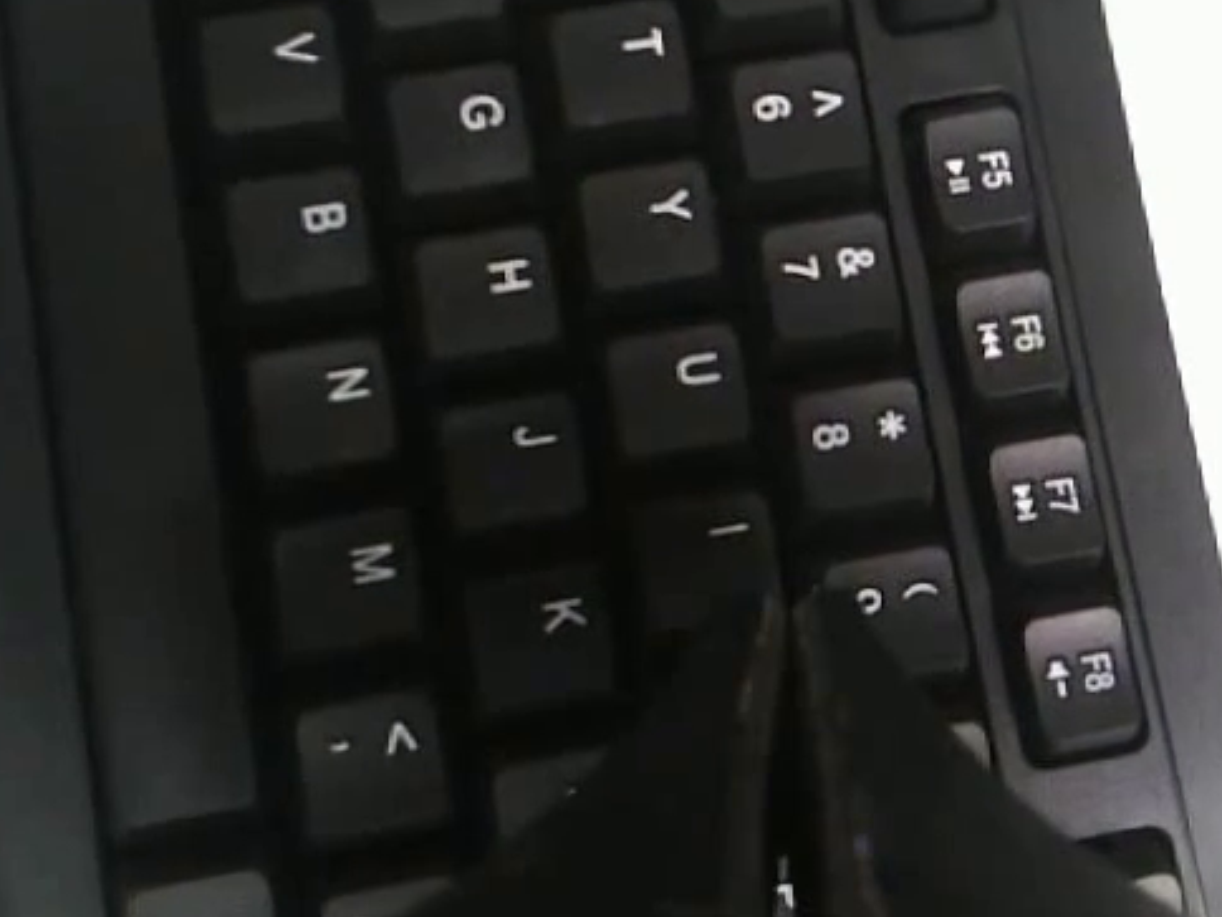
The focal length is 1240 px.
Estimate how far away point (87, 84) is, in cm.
13.8
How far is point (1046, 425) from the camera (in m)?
0.14
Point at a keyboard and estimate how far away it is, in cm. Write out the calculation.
Location: (597, 266)
Endpoints: (53, 455), (1167, 352)
Span in pixels = sqrt((1167 - 53)**2 + (455 - 352)**2) = 1119 px
Real span ~ 12.4 cm
Depth = focal length * real span / span in pixels = 1240 * 12.4 / 1119 = 13.7 cm
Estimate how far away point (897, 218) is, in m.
0.14
